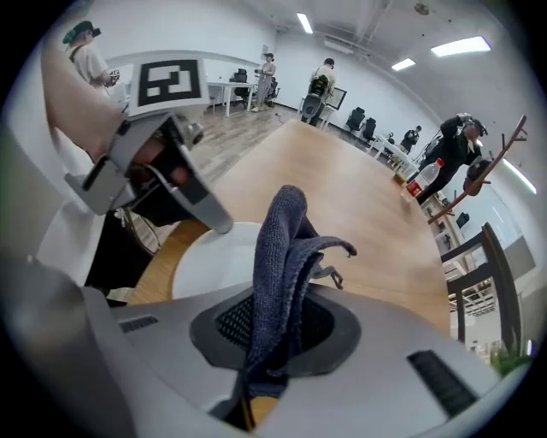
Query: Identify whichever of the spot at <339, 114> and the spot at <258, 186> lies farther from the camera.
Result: the spot at <339, 114>
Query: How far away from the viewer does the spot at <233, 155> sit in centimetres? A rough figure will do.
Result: 169 cm
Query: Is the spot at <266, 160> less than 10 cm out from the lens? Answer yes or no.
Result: no
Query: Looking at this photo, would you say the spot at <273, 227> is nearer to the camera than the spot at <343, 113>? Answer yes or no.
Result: yes
